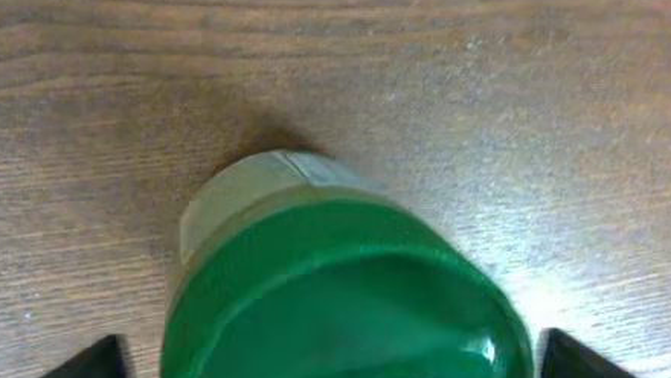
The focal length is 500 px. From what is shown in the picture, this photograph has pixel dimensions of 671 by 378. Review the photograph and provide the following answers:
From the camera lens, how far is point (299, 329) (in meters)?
0.08

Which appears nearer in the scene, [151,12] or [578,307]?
[151,12]

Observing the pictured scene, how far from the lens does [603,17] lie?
0.18 m

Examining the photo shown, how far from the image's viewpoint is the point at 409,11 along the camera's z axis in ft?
0.52

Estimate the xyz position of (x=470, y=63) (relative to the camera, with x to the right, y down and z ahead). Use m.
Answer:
(0.046, -0.043, 0.167)

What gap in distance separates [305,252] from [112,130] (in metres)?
0.09

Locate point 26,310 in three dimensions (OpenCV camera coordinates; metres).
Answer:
(-0.092, 0.036, 0.147)

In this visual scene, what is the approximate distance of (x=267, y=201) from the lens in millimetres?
100

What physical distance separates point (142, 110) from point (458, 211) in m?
0.11

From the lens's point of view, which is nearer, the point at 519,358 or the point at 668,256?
the point at 519,358

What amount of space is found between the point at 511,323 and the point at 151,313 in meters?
0.11

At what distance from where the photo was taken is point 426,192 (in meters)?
0.17

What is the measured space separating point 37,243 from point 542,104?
6.75 inches

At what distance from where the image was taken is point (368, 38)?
156 millimetres

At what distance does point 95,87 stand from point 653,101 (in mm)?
198

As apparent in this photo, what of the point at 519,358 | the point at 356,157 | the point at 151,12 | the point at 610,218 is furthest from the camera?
the point at 610,218

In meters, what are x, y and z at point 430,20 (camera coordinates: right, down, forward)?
(0.031, -0.055, 0.160)

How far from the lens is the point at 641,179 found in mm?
197

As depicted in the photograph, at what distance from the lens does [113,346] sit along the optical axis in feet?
0.29

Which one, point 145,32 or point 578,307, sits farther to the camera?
point 578,307

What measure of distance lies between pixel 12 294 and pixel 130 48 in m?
0.08

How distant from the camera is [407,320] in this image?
0.274 feet

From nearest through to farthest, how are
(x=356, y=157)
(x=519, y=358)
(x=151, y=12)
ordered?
1. (x=519, y=358)
2. (x=151, y=12)
3. (x=356, y=157)
